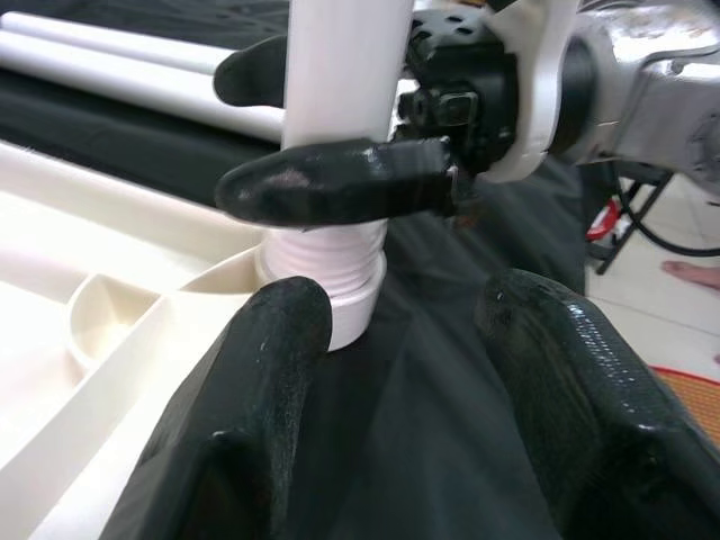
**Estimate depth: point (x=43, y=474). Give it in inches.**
4.5 inches

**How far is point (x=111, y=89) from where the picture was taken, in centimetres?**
27.6 centimetres

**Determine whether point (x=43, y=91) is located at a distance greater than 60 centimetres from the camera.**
nope

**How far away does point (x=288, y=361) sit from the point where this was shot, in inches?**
2.8 inches

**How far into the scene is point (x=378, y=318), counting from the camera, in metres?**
0.205 metres

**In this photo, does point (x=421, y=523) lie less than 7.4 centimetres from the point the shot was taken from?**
nope

